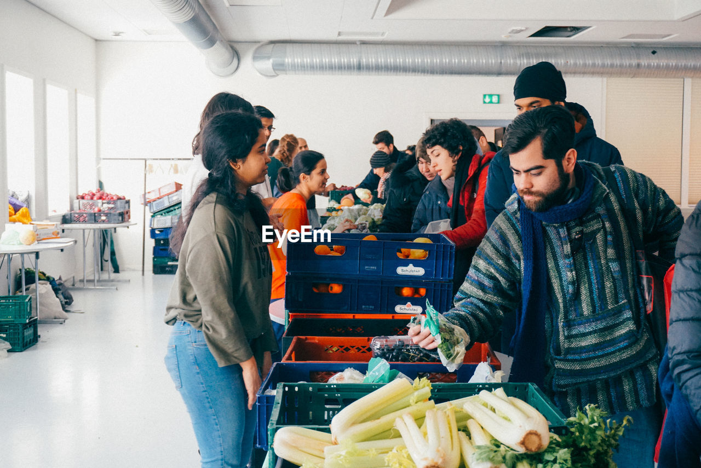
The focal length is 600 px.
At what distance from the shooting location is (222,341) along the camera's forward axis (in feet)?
5.95

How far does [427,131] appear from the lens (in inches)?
116

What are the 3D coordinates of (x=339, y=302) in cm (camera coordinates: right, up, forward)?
(-4, -25, 221)

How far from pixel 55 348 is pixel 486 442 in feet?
15.1

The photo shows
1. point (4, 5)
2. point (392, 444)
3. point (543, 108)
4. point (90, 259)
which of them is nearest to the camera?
point (392, 444)

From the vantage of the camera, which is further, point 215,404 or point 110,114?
point 110,114

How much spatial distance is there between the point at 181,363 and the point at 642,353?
1.33m

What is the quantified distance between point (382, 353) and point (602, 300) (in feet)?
1.94

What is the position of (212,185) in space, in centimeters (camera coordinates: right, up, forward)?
(-43, 15, 189)

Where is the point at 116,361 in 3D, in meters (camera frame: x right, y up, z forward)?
(-1.74, -0.95, 4.50)

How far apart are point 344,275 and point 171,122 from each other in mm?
7165

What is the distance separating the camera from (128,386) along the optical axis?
400cm

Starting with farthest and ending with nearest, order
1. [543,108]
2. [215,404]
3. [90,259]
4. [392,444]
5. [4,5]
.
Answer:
[90,259], [4,5], [215,404], [543,108], [392,444]

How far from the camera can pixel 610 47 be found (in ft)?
26.8

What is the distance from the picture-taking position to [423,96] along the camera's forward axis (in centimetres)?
895

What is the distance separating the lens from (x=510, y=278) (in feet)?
5.36

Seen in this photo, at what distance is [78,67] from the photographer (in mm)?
7910

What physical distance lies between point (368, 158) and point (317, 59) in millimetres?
1640

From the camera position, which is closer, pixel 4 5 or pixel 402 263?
pixel 402 263

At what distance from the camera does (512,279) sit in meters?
1.64

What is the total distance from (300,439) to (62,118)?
7.67m

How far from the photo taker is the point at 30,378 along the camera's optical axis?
412 cm

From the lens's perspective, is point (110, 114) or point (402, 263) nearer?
point (402, 263)
